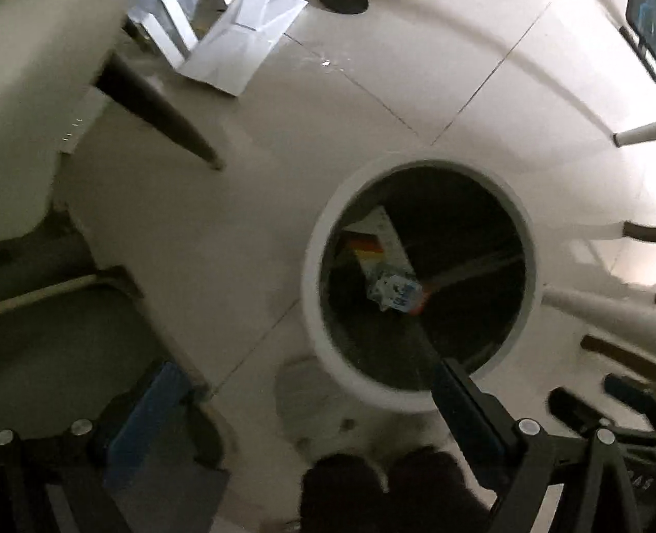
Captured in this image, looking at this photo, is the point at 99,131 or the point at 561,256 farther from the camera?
the point at 561,256

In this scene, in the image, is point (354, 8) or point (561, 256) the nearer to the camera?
point (354, 8)

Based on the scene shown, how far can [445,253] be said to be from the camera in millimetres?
408

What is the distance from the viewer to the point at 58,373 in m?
0.252

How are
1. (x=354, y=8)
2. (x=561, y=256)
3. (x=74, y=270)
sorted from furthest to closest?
(x=561, y=256) > (x=354, y=8) > (x=74, y=270)

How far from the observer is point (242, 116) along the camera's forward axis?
49.0cm

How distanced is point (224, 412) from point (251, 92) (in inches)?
23.40

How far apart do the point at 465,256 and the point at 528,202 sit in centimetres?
31.3

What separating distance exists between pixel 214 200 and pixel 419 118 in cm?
39.4

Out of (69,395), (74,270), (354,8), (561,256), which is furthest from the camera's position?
(561,256)

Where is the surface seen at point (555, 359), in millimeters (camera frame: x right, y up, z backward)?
(557, -221, -590)

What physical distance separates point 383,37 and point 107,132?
22.72 inches

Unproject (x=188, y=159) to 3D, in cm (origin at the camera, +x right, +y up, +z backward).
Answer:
(-24.1, 18.9, -49.0)

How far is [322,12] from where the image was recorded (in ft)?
1.556

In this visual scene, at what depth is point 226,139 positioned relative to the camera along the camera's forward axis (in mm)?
492

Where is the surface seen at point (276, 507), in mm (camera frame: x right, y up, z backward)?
(-106, -550, -558)

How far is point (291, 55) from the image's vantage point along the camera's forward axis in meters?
0.482

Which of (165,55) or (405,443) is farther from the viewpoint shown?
(405,443)

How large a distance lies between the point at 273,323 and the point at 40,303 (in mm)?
376

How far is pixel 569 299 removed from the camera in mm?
464

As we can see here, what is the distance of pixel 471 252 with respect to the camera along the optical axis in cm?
36.2

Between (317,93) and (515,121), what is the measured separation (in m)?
0.413

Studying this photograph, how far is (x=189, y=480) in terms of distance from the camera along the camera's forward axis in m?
0.343
